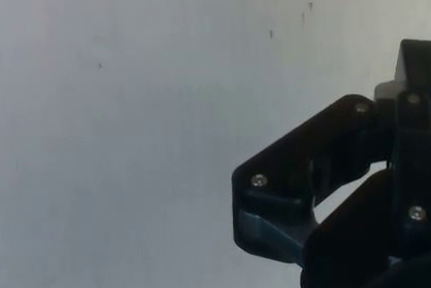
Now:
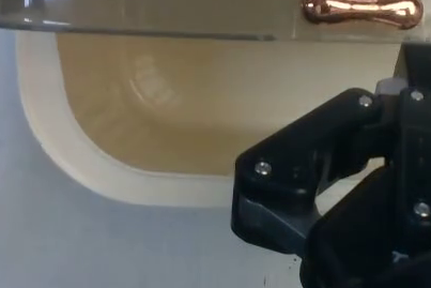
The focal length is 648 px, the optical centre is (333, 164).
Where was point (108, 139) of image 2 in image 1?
out of view
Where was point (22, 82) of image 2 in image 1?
out of view
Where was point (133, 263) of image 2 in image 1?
[83, 8]
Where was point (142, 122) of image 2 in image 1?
out of view
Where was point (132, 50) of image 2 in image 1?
out of view
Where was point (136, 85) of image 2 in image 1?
out of view
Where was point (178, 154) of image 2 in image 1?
out of view
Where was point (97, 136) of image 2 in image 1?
out of view
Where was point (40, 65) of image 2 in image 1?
out of view
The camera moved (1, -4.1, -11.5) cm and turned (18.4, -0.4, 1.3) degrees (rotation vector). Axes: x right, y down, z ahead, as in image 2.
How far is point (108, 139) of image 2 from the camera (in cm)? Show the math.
In image 1: out of view, so can't triangulate
Depth ~ 40.1 cm
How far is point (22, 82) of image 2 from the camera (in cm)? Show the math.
In image 1: out of view, so can't triangulate
Depth ~ 36.7 cm
